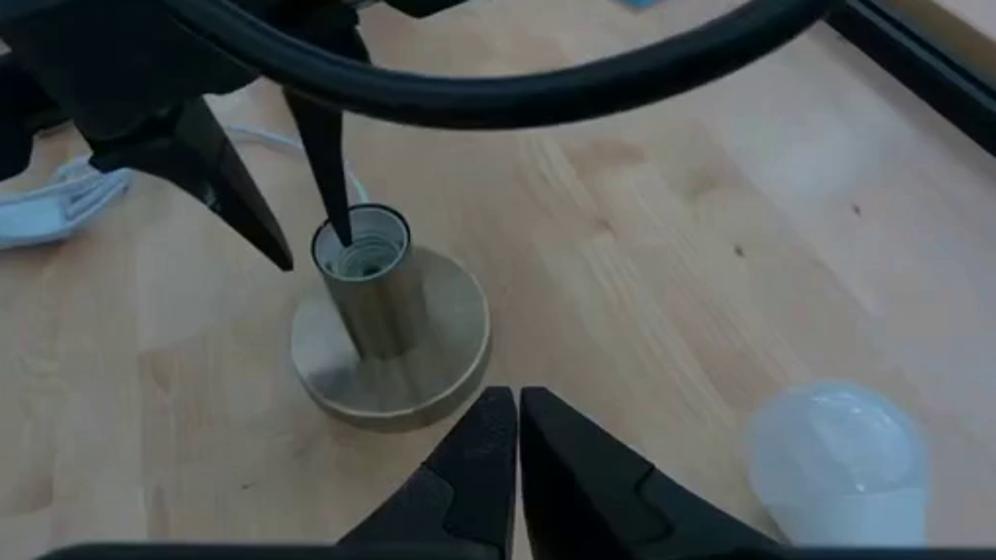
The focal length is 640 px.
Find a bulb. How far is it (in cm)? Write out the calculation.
Pixel: (840, 457)
Edges: (747, 464), (926, 464)
Size in pixels = 926 - 747 = 179 px
True size ≈ 7.3 cm
Depth = focal length · true size / size in pixels = 640 · 7.3 / 179 = 26.1 cm
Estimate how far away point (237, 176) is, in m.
0.236
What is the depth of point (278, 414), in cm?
30.3
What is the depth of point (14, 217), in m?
0.369
